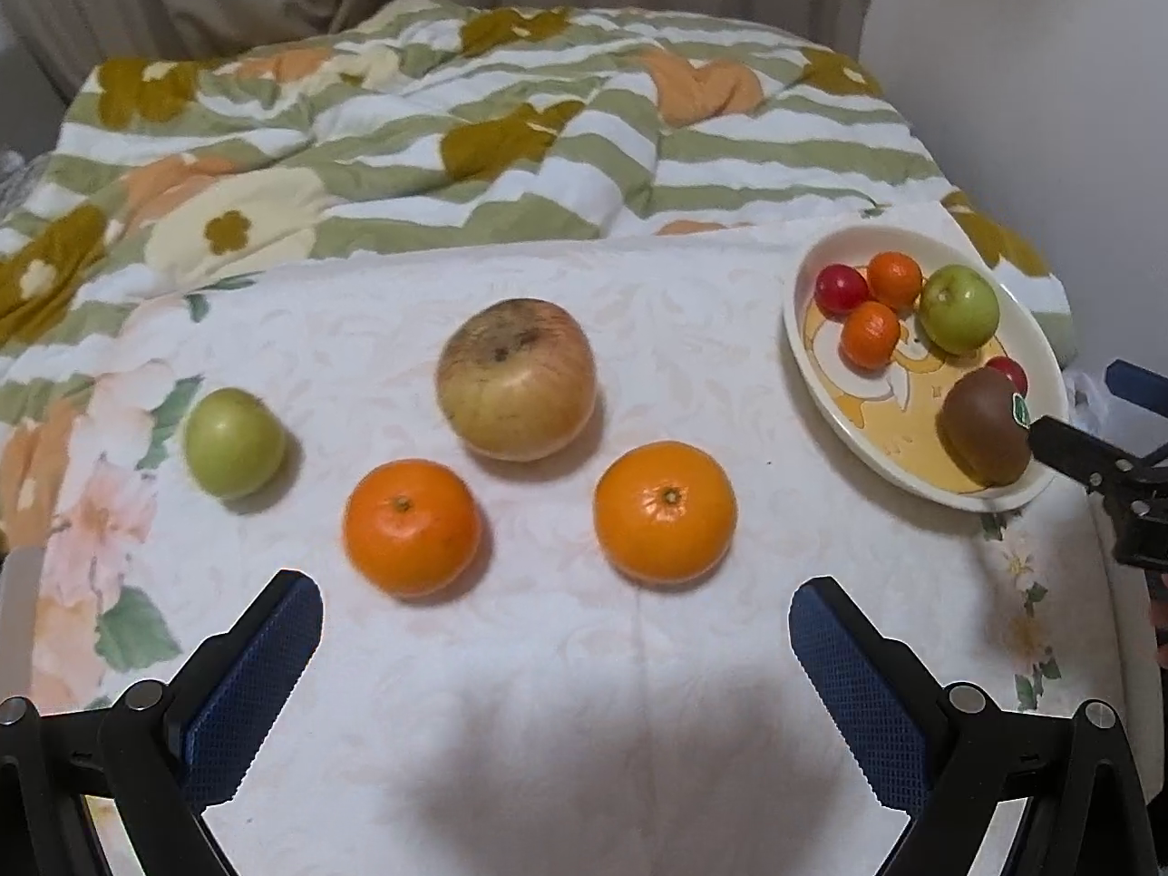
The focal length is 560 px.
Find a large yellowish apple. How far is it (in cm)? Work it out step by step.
Location: (515, 379)
Endpoints: (448, 422), (589, 342)
Apparent size = √((589 − 448)² + (422 − 342)²) = 162 px
Physical size ≈ 6.7 cm
Distance = focal length × physical size / apparent size = 560 × 6.7 / 162 = 23.2 cm
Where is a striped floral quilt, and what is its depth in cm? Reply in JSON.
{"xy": [472, 136], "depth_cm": 65.5}
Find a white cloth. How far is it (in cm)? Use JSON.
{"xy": [545, 771], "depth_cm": 19.5}
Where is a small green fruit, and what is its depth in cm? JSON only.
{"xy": [234, 442], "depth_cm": 22.8}
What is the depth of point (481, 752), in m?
0.20
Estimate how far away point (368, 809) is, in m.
0.18
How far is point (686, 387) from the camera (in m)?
0.28
